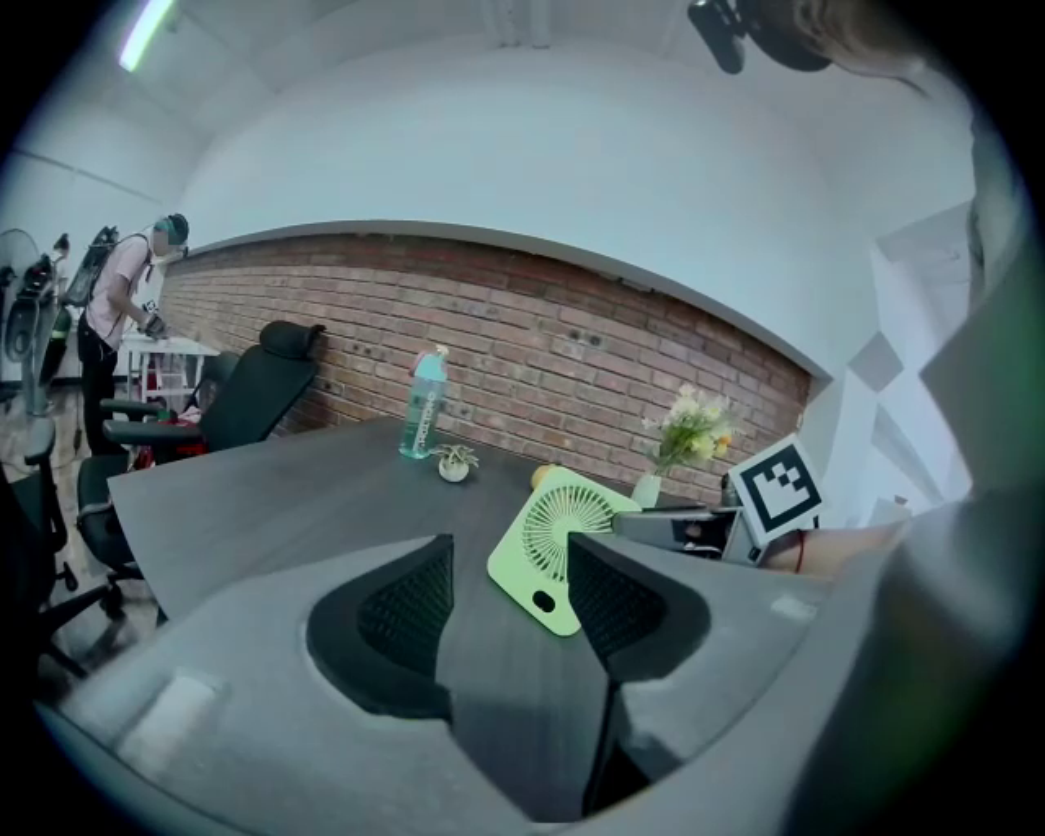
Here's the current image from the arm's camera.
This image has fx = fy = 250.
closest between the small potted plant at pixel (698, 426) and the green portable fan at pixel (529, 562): The green portable fan.
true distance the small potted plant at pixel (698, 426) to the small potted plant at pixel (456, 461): 0.490 metres.
